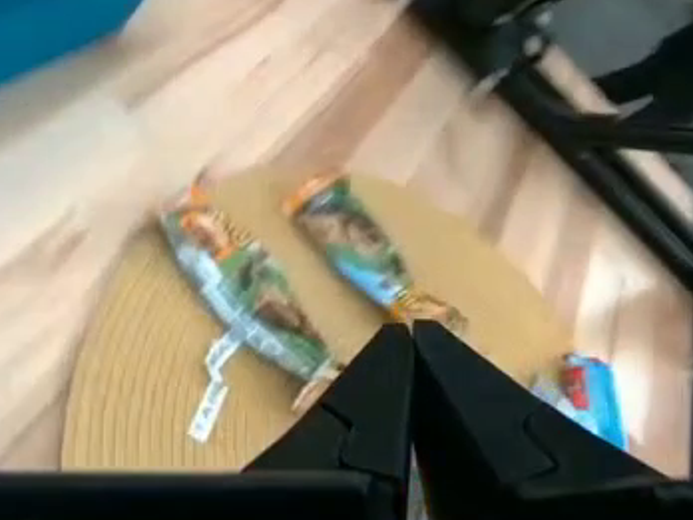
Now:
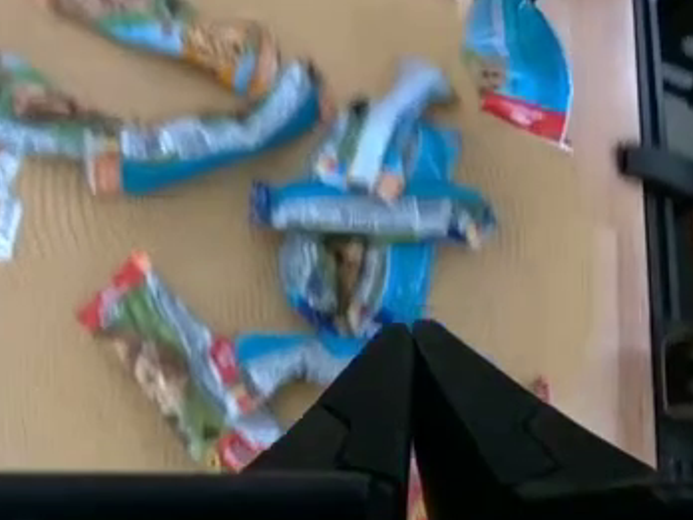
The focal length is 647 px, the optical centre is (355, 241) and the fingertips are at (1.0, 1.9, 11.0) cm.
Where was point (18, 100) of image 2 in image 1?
[261, 297]
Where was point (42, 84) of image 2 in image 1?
[287, 293]
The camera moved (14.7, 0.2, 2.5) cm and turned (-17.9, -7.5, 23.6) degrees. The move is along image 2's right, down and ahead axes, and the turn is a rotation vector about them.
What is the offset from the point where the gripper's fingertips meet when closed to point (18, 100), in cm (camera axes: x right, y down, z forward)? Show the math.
In image 1: (261, 297)
Lens distortion: small
With the camera's turn undone = (261, 297) rotated by (17.9, 7.5, -23.6) degrees = (333, 114)
Disparity in x = 333 − 18 = 315 px
Pixels from centre = 333 − 355 = -22 px
Depth = (focal length × move right − pixels from centre × move ahead) ÷ disparity = (647 × 14.7 − (-22) × 2.5) ÷ 315 = (9510.9 − (-55)) ÷ 315 = 9565.9 ÷ 315 = 30.4 cm
Right of the camera ≈ -16.0 cm
Down from the camera ≈ -6.7 cm
From the fingertips = (right, down, depth) − fingertips = (-16.0, -6.7, 30.4) − (1.0, 1.9, 11.0) = (-17.0, -8.6, 19.4) cm
Would closing now pinch that exact spot? no
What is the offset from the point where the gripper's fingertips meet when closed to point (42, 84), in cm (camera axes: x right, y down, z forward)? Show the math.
In image 1: (287, 293)
Lens distortion: small
With the camera's turn undone = (287, 293) rotated by (17.9, 7.5, -23.6) degrees = (355, 100)
Disparity in x = 355 − 42 = 313 px
Pixels from centre = 355 − 355 = 0 px
Depth = (focal length × move right − pixels from centre × move ahead) ÷ disparity = (647 × 14.7 − 0 × 2.5) ÷ 313 = (9510.9 − 0) ÷ 313 = 9510.9 ÷ 313 = 30.4 cm
Right of the camera = (x − centre x) × depth ÷ focal length = (42 − 355) × 30.4 ÷ 647 = -14.7 cm
Down from the camera = (y − centre y) × depth ÷ focal length = (84 − 241) × 30.4 ÷ 647 = -7.4 cm
From the fingertips = (right, down, depth) − fingertips = (-14.7, -7.4, 30.4) − (1.0, 1.9, 11.0) = (-15.7, -9.3, 19.4) cm
Would closing now pinch that exact spot? no
